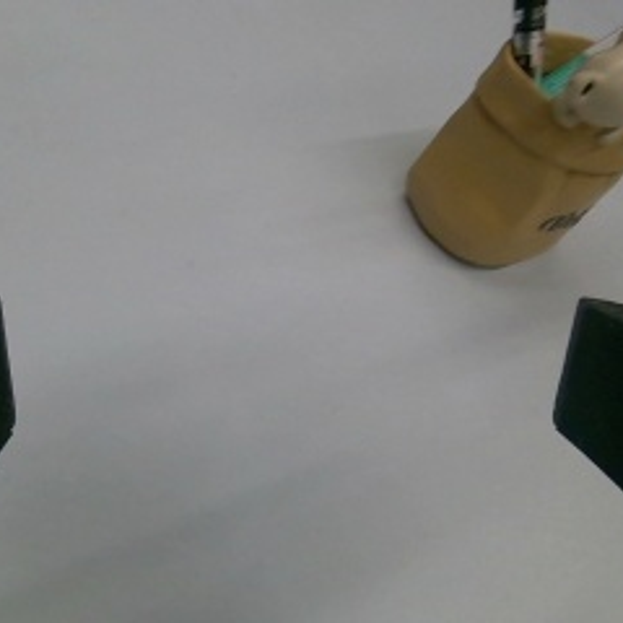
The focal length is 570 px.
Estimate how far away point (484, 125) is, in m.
0.226
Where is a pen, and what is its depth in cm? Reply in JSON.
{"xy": [528, 24], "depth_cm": 22.2}
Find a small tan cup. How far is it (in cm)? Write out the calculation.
Location: (512, 175)
Edges: (457, 111), (585, 209)
Span in pixels = sqrt((585 - 457)^2 + (209 - 111)^2) = 161 px
True span ≈ 6.7 cm
Depth = focal length * true span / span in pixels = 570 * 6.7 / 161 = 23.7 cm
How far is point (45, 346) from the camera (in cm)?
18.8
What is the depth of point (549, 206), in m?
0.226
